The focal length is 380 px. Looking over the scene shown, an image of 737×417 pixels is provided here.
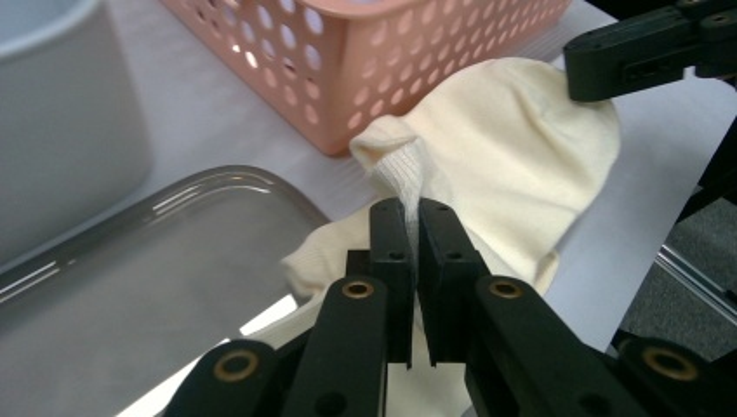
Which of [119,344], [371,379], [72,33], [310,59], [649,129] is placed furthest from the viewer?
[649,129]

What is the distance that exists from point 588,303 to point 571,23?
0.861 ft

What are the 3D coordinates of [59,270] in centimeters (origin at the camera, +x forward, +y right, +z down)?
(13.4, -11.1, 2.3)

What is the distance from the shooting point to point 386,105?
187mm

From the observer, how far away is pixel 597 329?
6.49 inches

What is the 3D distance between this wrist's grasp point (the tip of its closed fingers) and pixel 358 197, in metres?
0.07

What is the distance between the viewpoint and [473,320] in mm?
70

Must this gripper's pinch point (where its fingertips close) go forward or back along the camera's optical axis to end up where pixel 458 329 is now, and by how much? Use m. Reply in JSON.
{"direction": "back", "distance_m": 0.037}

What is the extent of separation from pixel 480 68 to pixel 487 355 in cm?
14.0

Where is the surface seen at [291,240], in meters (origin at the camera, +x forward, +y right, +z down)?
(0.159, -0.032, 0.014)

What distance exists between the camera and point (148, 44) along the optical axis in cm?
20.8

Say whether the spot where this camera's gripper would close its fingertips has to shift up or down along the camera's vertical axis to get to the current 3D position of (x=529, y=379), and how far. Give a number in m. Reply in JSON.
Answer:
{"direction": "down", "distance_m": 0.016}

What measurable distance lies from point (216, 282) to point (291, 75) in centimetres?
9.3

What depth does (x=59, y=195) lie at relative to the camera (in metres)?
0.12

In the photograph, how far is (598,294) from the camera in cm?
17.5

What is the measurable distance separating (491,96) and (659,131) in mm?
175

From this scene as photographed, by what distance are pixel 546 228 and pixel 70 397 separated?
17.1 cm

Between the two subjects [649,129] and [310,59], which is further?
[649,129]

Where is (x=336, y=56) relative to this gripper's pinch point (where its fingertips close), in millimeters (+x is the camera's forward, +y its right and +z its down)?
(22, -22, -61)

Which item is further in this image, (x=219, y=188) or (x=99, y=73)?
(x=219, y=188)

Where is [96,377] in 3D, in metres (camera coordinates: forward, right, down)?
(0.120, -0.087, 0.055)

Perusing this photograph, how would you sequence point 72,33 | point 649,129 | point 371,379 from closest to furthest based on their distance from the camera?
point 371,379 < point 72,33 < point 649,129

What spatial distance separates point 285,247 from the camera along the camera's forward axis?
0.16 metres

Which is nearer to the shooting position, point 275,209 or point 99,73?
point 99,73

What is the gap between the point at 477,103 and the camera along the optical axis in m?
0.16

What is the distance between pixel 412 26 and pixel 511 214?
8.4cm

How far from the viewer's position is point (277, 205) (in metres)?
0.17
